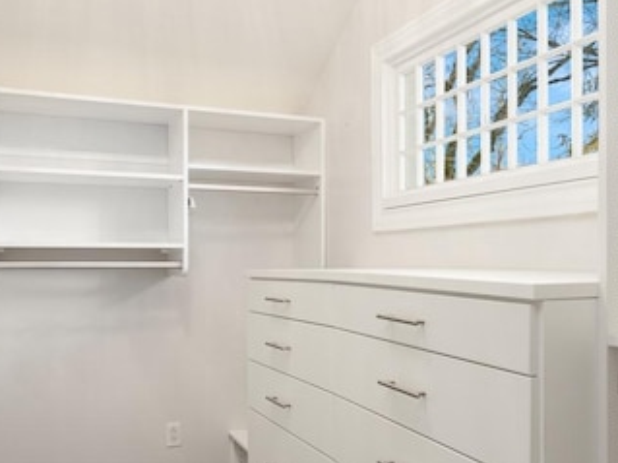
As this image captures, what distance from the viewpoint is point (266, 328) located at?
2.29m

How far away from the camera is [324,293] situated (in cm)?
185

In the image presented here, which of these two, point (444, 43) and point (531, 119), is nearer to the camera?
point (531, 119)

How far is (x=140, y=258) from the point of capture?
9.97 ft

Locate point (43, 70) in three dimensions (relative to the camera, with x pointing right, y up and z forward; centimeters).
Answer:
(-122, 74, 283)

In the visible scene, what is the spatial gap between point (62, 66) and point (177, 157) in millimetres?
675

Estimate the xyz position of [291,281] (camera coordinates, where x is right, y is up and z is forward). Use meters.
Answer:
(-0.06, -0.17, 2.07)

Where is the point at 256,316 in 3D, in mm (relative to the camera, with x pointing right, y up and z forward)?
(-203, -326, 2372)

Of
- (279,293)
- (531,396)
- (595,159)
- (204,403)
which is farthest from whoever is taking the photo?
(204,403)

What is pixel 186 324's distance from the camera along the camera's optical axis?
123 inches

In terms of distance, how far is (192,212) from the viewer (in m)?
3.14

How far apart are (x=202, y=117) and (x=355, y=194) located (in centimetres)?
82

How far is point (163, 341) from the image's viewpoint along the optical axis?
3068mm

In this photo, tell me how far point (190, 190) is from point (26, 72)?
3.00 feet

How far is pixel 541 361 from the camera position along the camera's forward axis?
1.14 meters

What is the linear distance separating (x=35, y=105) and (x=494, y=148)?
1.91 m

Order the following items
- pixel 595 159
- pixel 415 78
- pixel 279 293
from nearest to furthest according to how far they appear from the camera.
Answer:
1. pixel 595 159
2. pixel 279 293
3. pixel 415 78

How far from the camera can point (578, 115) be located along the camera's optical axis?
6.23ft

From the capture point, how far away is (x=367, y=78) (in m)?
2.85

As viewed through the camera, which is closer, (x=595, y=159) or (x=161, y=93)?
(x=595, y=159)

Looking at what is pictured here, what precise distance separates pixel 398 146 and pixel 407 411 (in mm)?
1498

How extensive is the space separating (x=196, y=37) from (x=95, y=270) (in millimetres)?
1202

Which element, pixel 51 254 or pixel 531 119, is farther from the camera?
pixel 51 254
